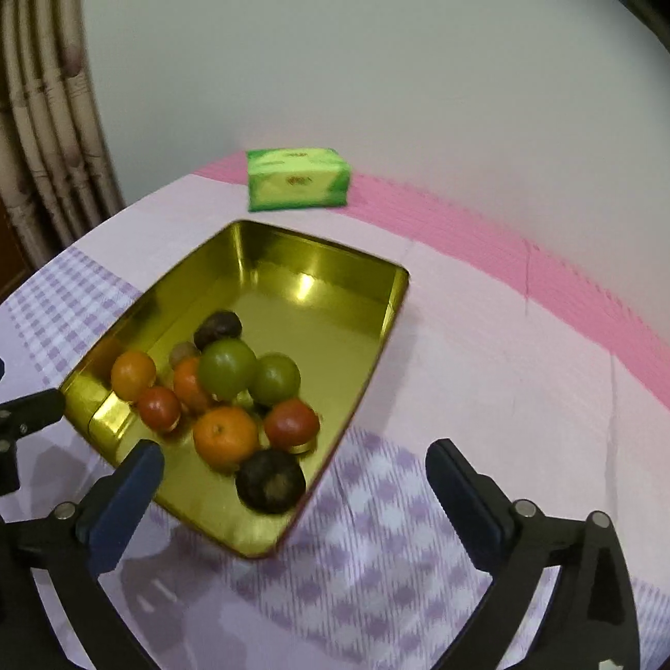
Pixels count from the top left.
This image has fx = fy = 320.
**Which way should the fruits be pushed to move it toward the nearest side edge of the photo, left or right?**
left

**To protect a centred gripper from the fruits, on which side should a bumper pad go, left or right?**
left

